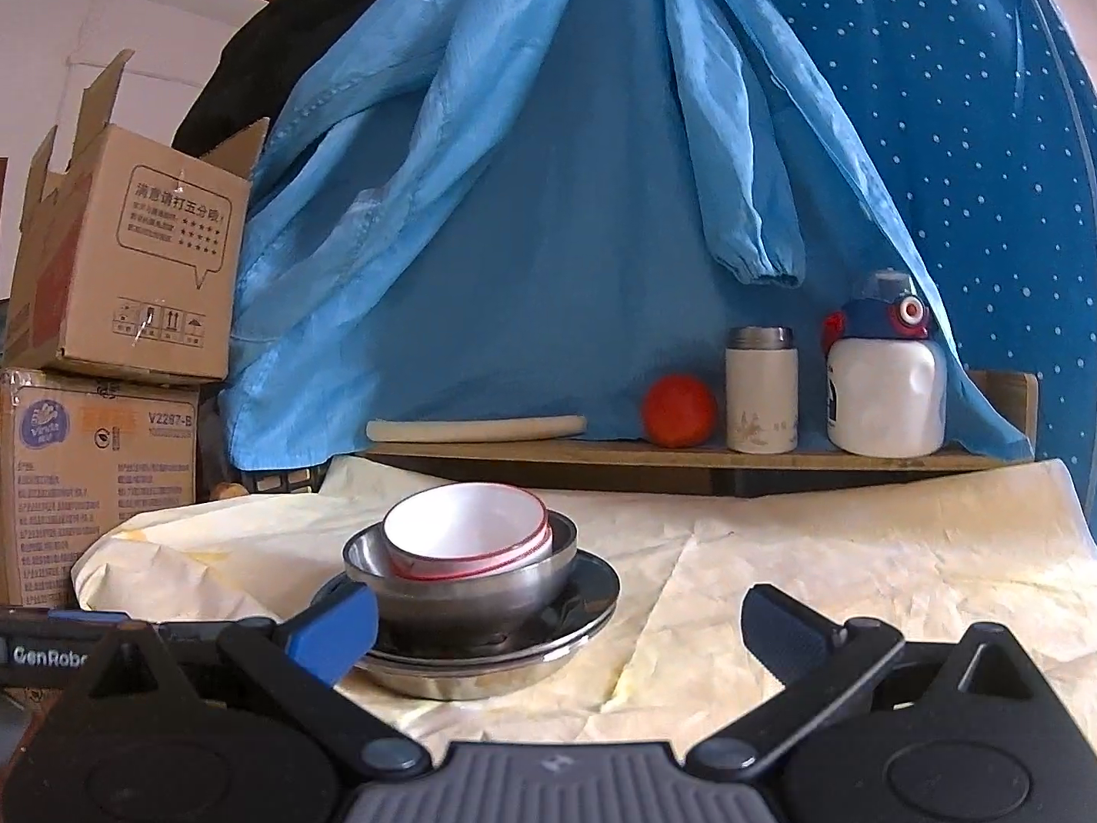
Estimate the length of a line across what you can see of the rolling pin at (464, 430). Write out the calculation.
True size ~ 24.1 cm
Endpoints: (366, 433), (584, 427)
Size in the image = sqrt((584 - 366)**2 + (433 - 427)**2) = 218 px
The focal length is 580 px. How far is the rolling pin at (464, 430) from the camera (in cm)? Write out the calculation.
Depth = focal length * true size / size in the image = 580 * 24.1 / 218 = 64.1 cm
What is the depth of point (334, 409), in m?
0.590
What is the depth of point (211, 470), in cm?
50.0
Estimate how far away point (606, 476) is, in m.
0.564
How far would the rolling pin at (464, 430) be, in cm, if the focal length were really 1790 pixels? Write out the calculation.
Depth = focal length * true size / size in the image = 1790 * 24.1 / 218 = 197.9 cm
